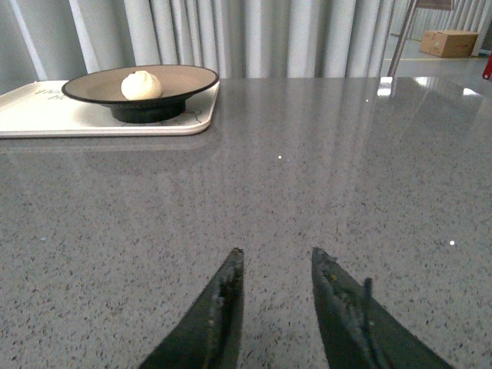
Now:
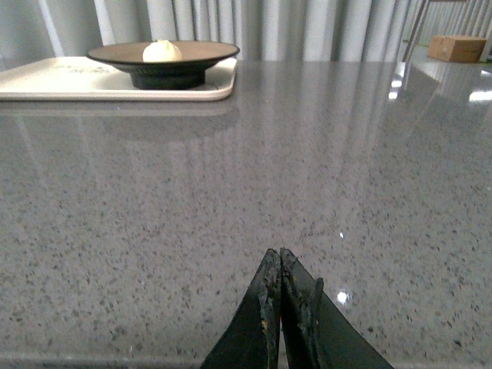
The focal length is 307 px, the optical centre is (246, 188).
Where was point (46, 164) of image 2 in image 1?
[18, 224]
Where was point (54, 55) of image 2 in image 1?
[37, 76]
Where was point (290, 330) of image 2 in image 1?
on the gripper
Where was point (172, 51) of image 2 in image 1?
[150, 82]
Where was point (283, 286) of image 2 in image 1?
on the gripper
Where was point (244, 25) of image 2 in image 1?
[228, 43]
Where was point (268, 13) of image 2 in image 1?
[251, 30]
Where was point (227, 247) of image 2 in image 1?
hidden
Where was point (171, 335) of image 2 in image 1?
out of view
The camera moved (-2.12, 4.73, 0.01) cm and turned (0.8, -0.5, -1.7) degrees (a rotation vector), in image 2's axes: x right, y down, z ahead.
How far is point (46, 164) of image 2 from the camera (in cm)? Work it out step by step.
Same point in image 1: (18, 224)
Lens distortion: small
With the camera's turn undone = (18, 224) rotated by (-0.8, 0.5, 1.7) degrees = (21, 221)
Shift in y = 221 − 164 = 57 px
Pixels from centre = 221 − 188 = 33 px
Depth = (focal length × move down − pixels from centre × move ahead) / shift = (307 × 4.73 − 33 × 0.01) / 57 = (1452.11 − 0.33) / 57 = 1451.78 / 57 = 25.5 cm
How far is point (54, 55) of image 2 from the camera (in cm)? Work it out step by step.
Same point in image 1: (37, 76)
Lens distortion: small
With the camera's turn undone = (37, 76) rotated by (-0.8, 0.5, 1.7) degrees = (45, 75)
Shift in y = 75 − 55 = 20 px
Pixels from centre = 75 − 188 = -113 px
Depth = (focal length × move down − pixels from centre × move ahead) / shift = (307 × 4.73 − (-113) × 0.01) / 20 = (1452.11 − (-1.13)) / 20 = 1453.24 / 20 = 72.7 cm
